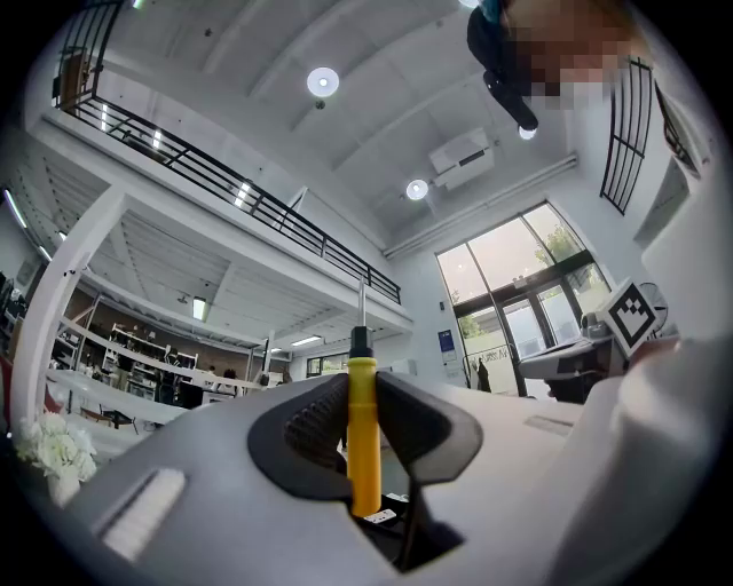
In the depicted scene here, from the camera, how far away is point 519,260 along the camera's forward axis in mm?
3304

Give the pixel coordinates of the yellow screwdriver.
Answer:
[363, 429]

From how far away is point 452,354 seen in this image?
11.288ft

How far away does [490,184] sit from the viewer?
3.918 meters

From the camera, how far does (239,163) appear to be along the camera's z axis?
378.4 cm

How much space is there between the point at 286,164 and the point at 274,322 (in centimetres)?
369.7

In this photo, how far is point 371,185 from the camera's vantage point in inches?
179.92

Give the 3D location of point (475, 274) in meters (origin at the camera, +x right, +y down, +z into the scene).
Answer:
(2.891, -0.397, 3.912)

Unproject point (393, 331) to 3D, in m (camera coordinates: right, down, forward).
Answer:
(0.853, 1.132, 4.561)

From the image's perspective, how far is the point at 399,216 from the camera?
5467 millimetres

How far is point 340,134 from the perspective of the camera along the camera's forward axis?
342.7 centimetres

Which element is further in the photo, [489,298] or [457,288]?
[457,288]

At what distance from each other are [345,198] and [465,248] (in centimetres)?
363.3

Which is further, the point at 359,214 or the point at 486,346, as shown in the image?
the point at 359,214

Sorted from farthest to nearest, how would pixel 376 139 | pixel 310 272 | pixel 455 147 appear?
pixel 376 139 → pixel 455 147 → pixel 310 272

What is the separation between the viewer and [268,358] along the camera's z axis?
1.519m

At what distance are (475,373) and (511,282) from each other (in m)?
2.250

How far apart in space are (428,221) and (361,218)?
2.213m
